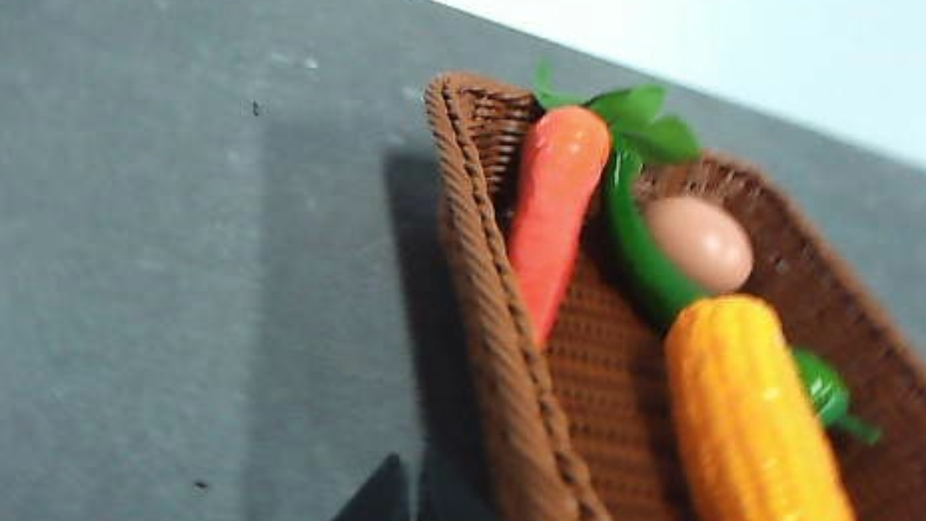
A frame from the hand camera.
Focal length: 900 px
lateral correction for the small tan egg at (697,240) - right
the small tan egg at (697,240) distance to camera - 42.8 centimetres
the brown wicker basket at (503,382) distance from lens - 25.4 centimetres
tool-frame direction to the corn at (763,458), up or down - down
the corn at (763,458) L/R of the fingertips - right
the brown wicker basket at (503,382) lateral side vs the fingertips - right
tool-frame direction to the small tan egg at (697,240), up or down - down
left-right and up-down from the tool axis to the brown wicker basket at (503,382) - right 2.4 centimetres, down 5.0 centimetres
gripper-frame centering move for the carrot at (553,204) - right 5.8 centimetres, down 4.1 centimetres
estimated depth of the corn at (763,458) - 28.5 centimetres
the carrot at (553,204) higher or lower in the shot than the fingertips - higher
